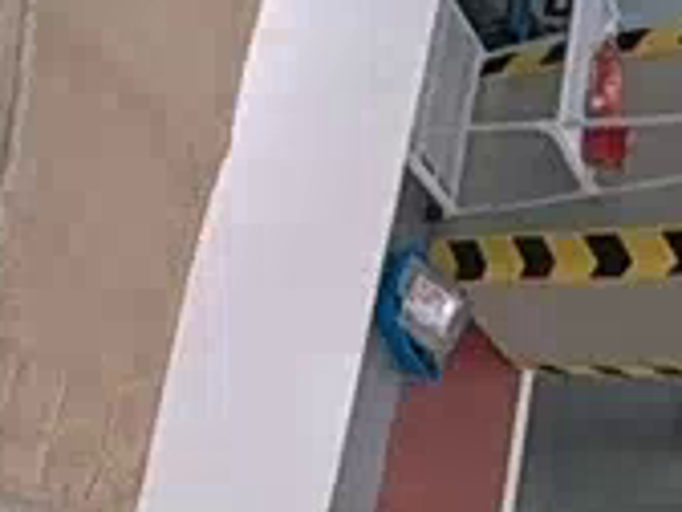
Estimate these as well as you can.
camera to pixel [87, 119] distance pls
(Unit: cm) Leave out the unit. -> 39.8
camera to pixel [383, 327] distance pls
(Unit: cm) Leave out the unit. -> 225.6
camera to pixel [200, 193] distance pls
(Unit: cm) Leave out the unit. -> 46.2
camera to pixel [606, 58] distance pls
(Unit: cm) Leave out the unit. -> 223.3
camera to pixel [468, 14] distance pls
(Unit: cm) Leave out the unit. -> 280.1
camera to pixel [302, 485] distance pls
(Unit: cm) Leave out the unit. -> 54.1
